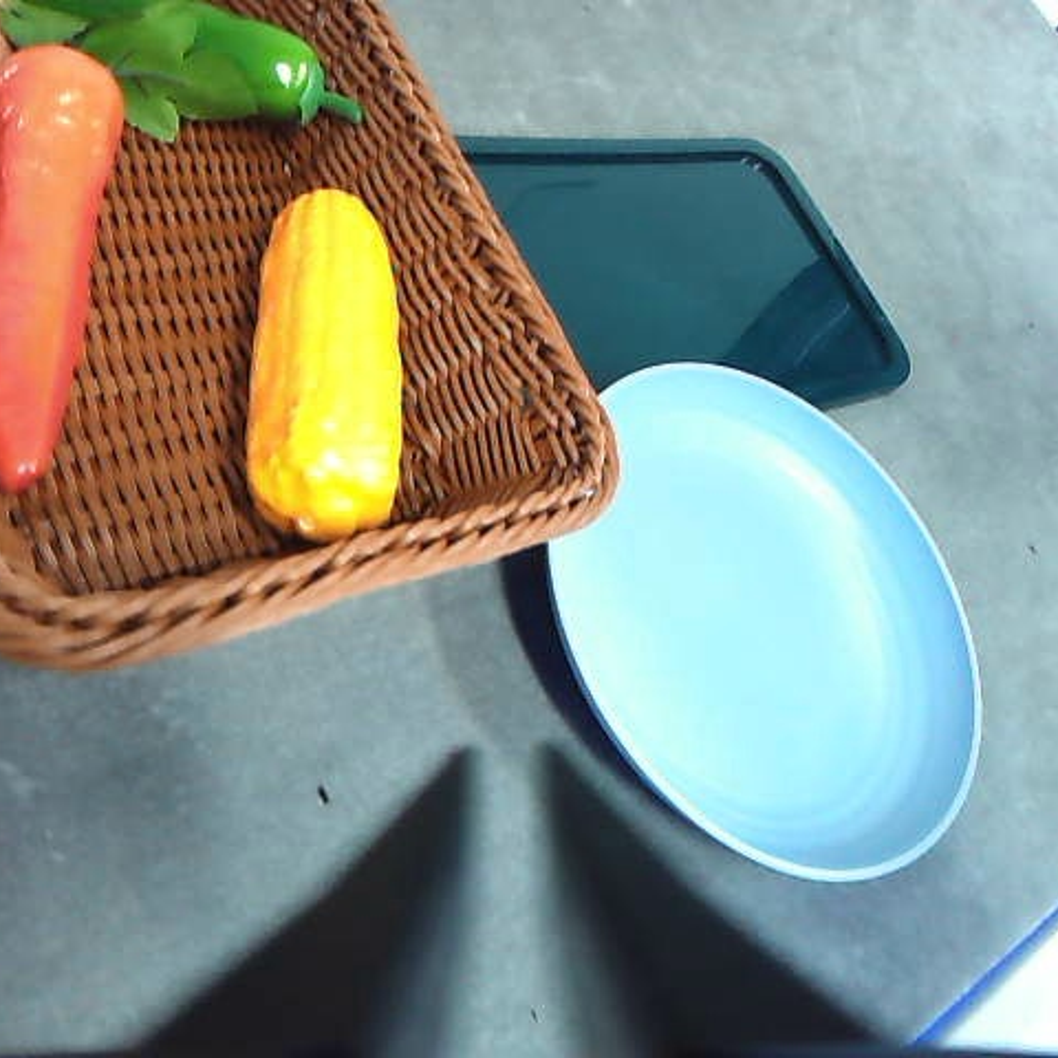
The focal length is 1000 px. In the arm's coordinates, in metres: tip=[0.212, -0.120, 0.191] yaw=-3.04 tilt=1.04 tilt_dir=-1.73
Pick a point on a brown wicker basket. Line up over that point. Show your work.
Brown wicker basket: at (137, 556)
Where the gripper would land: (240, 1019)
Offset right in the picture ~ -0.051 m
Offset up in the picture ~ 0.112 m
Picture right, in the arm's axes = (cos(yaw), sin(yaw)) = (cos(-3.04), sin(-3.04)) = (-0.995, -0.101)
Picture up, in the arm's axes = (-sin(yaw), cos(yaw)) = (0.101, -0.995)
Move = offset right * picture right + offset up * picture up = -0.051 * (-0.995, -0.101) + 0.112 * (0.101, -0.995) = (0.062, -0.106) m
New position = tip + move = (0.212, -0.120) + (0.062, -0.106) = (0.274, -0.226) m
Distance to move = sqrt(0.062**2 + (-0.106)**2) = 0.123 m
Lined up before moving (within 0.02 m)? 0.123 >= 0.02, so no
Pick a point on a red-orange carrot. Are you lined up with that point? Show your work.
Red-orange carrot: at (56, 109)
Where the gripper would land: (240, 1019)
Offset right in the picture ~ -0.102 m
Offset up in the picture ~ 0.222 m
Picture right, in the arm's axes = (cos(yaw), sin(yaw)) = (cos(-3.04), sin(-3.04)) = (-0.995, -0.101)
Picture up, in the arm's axes = (-sin(yaw), cos(yaw)) = (0.101, -0.995)
Move = offset right * picture right + offset up * picture up = -0.102 * (-0.995, -0.101) + 0.222 * (0.101, -0.995) = (0.124, -0.211) m
New position = tip + move = (0.212, -0.120) + (0.124, -0.211) = (0.336, -0.331) m
Distance to move = sqrt(0.124**2 + (-0.211)**2) = 0.245 m
Lined up (within 0.02 m)? 0.245 >= 0.02, so no
